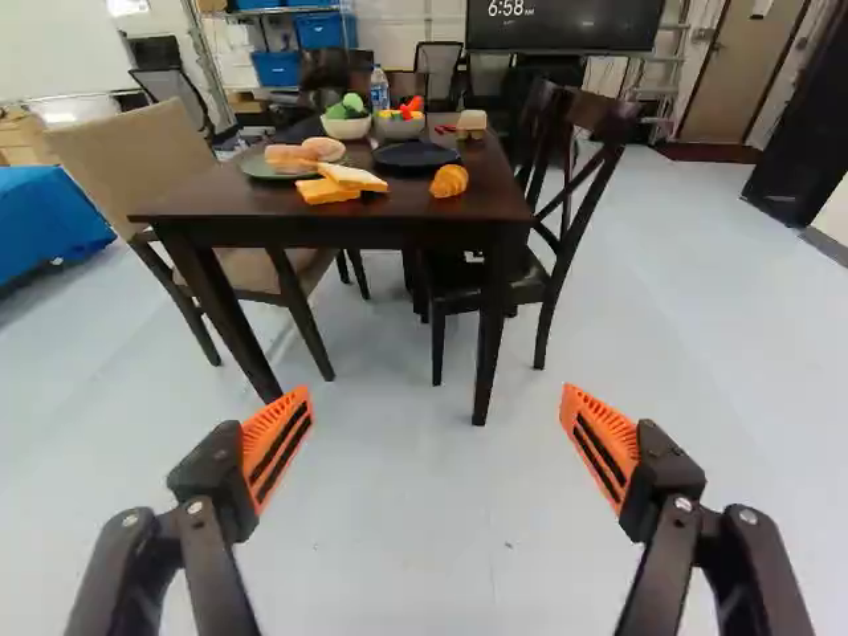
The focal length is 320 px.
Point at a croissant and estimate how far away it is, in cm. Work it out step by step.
Position in the image: (448, 180)
Edges: (431, 182), (468, 182)
Size in the image = 468 - 431 = 37 px
True size ≈ 8.1 cm
Distance = focal length × true size / size in the image = 320 × 8.1 / 37 = 70.1 cm
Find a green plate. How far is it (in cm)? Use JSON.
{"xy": [255, 170], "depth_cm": 73.6}
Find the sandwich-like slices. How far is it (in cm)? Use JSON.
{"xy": [327, 192], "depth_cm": 61.3}
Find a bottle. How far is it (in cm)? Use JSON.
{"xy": [379, 89], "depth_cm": 99.2}
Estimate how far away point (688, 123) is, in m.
4.065
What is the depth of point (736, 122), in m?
4.004
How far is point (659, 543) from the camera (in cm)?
9.3
